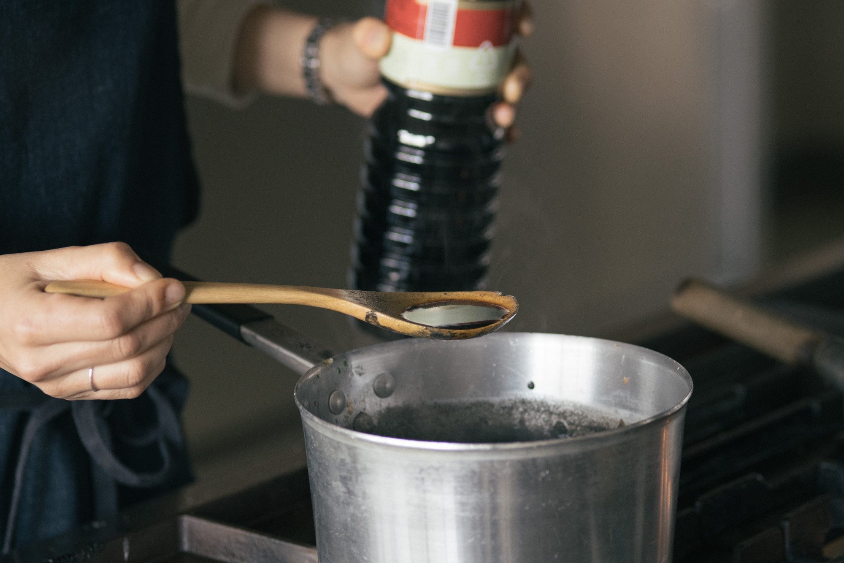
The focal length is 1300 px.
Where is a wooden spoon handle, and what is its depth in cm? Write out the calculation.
Position in the image: (196, 290)
Edges: (44, 288), (320, 295)
Span in the image = sqrt((320 - 44)^2 + (295 - 288)^2) = 276 px
Actual span ≈ 13.8 cm
Distance from the camera = focal length * actual span / span in the image = 1300 * 13.8 / 276 = 65.0 cm
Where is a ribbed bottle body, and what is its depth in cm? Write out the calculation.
Position in the image: (427, 193)
Edges: (410, 289), (444, 95)
Span in the image = sqrt((444 - 410)^2 + (289 - 95)^2) = 197 px
Actual span ≈ 14.5 cm
Distance from the camera = focal length * actual span / span in the image = 1300 * 14.5 / 197 = 95.7 cm
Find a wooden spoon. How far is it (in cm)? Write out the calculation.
Position in the image: (354, 304)
Edges: (50, 283), (513, 314)
Span in the image = sqrt((513 - 50)^2 + (314 - 283)^2) = 464 px
Actual span ≈ 24.1 cm
Distance from the camera = focal length * actual span / span in the image = 1300 * 24.1 / 464 = 67.5 cm
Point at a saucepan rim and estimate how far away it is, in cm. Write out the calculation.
Position in the image: (489, 446)
Edges: (304, 416), (688, 396)
Span in the image = sqrt((688 - 304)^2 + (416 - 396)^2) = 385 px
Actual span ≈ 16.9 cm
Distance from the camera = focal length * actual span / span in the image = 1300 * 16.9 / 385 = 57.1 cm
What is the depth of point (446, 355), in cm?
70.9
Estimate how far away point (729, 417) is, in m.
0.925
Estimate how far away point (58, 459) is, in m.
0.885
